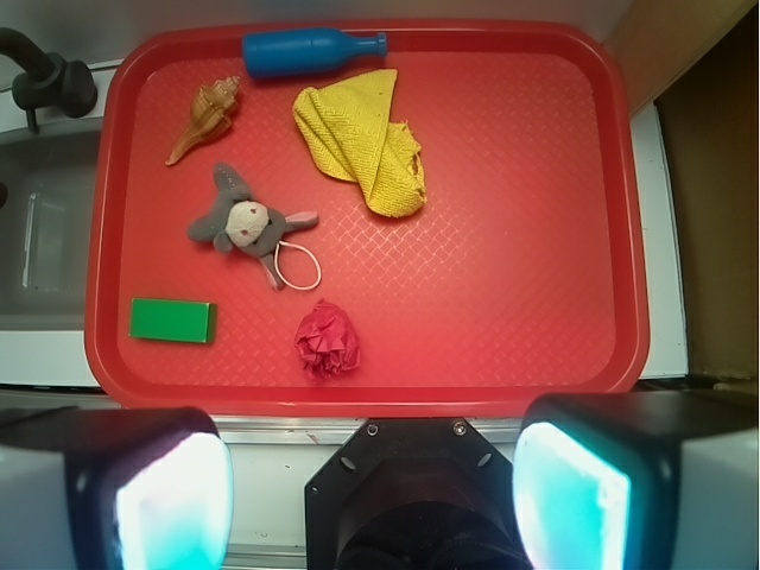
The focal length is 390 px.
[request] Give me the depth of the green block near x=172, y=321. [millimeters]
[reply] 300 millimeters
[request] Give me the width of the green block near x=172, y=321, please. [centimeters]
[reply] 3.1 centimeters
